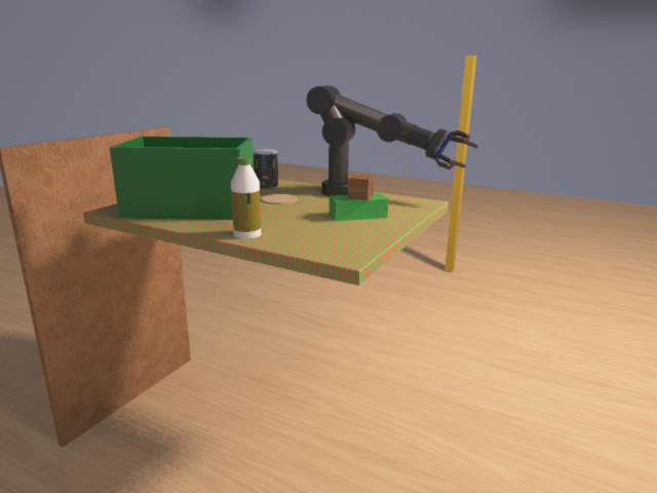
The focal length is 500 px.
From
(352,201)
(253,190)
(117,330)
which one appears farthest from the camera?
(117,330)

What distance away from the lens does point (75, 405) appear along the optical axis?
5.490ft

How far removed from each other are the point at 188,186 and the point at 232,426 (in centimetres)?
97.2

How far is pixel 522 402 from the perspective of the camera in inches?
75.29

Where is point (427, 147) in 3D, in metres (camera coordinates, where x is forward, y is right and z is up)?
(1.346, 0.267, 0.267)

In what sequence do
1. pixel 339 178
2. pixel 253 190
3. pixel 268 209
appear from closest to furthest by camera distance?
pixel 253 190 < pixel 268 209 < pixel 339 178

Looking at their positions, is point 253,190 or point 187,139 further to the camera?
point 187,139

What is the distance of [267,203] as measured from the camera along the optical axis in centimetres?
135.0

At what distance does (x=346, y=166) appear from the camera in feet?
4.673

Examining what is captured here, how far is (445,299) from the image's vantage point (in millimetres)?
2755

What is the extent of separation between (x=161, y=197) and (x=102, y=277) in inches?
25.61

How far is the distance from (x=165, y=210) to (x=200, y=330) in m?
1.318

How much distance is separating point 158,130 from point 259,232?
91.5 centimetres

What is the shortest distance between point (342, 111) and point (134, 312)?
107.0 cm

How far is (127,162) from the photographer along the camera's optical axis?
1161 millimetres

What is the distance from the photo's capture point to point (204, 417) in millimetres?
1807

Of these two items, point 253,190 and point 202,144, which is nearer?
point 253,190

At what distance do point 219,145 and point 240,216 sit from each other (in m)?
0.361

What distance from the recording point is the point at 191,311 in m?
2.582

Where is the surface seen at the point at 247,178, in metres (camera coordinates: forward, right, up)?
(1.039, -0.168, 0.142)

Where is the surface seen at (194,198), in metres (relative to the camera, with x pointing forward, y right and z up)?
(1.189, -0.319, 0.114)

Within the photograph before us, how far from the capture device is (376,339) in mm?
2340

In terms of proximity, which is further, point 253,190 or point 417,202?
point 417,202
